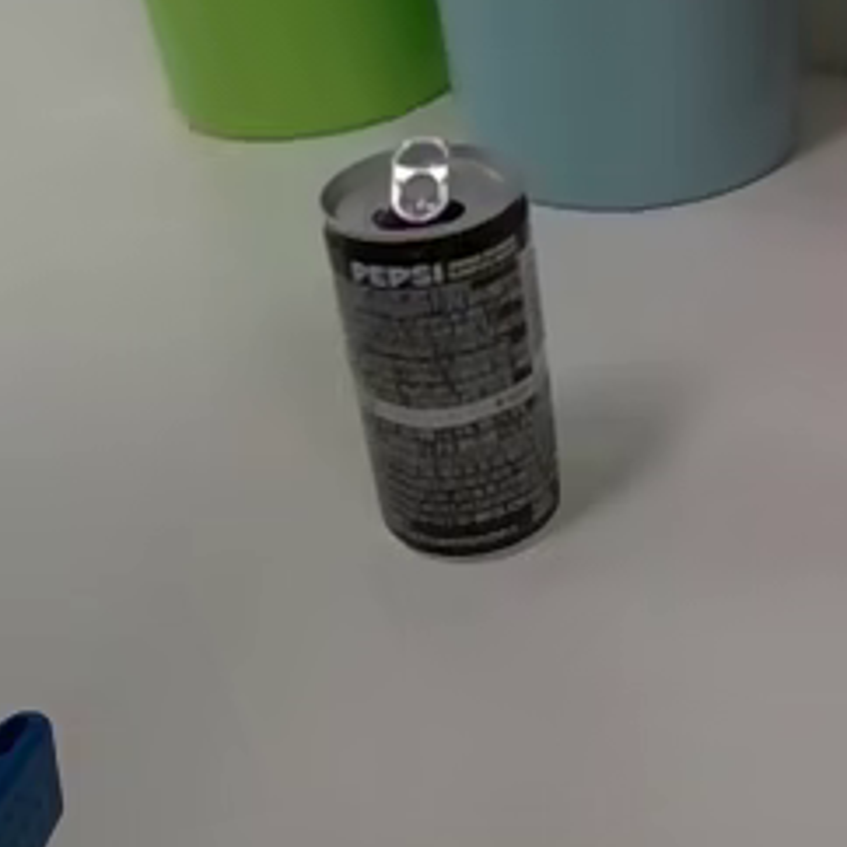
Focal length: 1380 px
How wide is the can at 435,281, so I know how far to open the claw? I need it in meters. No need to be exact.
0.05 m

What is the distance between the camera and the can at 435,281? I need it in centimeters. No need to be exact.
33 cm

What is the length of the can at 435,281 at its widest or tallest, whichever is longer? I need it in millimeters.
112 mm

